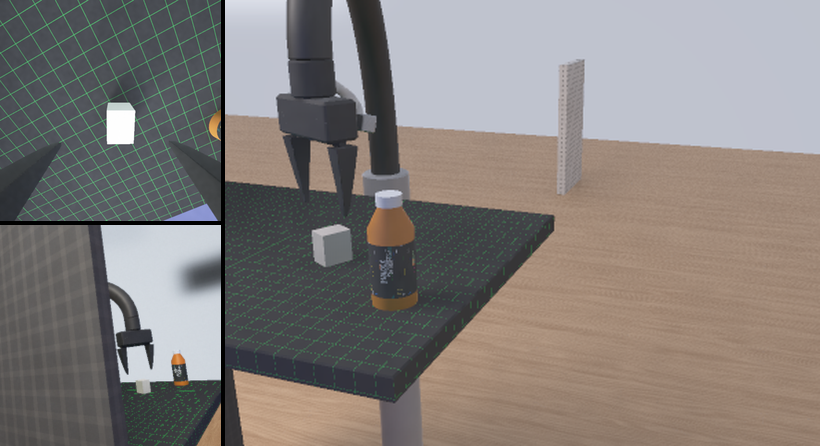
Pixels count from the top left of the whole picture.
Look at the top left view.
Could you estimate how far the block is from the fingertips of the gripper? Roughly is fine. approx. 3 centimetres
